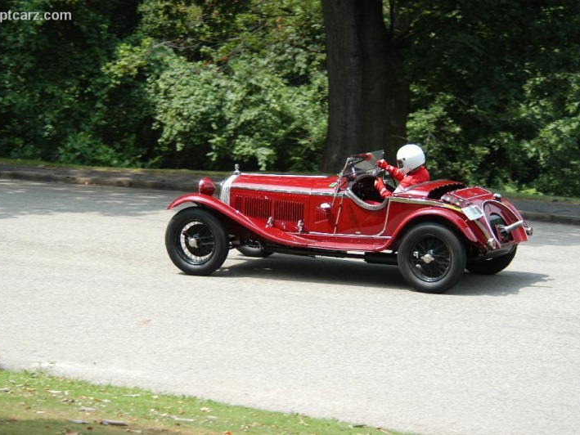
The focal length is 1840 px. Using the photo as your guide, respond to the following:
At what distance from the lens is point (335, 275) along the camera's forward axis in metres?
21.4

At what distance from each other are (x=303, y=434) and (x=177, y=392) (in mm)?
2415

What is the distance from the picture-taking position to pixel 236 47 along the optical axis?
4727 cm

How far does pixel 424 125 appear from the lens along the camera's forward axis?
155ft

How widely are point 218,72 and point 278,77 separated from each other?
1591 millimetres

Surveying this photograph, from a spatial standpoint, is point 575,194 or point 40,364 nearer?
point 40,364

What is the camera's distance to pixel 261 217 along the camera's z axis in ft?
69.1

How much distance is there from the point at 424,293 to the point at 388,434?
796 centimetres

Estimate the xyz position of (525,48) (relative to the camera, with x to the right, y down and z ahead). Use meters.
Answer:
(4.64, -3.33, 36.19)

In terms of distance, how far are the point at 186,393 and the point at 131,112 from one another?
119 ft

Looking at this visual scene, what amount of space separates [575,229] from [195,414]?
18.5 metres

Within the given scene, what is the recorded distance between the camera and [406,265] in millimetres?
19180

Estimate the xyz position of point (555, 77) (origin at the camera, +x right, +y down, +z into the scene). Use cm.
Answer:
(513, -271, 3547)

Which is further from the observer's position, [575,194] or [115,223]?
[575,194]

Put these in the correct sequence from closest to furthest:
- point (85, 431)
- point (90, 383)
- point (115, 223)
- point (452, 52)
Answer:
point (85, 431)
point (90, 383)
point (115, 223)
point (452, 52)

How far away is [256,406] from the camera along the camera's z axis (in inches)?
497

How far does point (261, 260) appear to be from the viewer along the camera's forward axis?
75.7ft

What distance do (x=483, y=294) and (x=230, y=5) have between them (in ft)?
91.2

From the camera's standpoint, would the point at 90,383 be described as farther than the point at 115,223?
No

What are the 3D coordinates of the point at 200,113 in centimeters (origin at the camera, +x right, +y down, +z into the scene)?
(-218, -255, 4492)

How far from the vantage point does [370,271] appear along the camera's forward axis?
870 inches

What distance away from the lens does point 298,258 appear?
23626mm

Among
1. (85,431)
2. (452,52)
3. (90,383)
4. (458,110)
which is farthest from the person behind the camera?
(458,110)
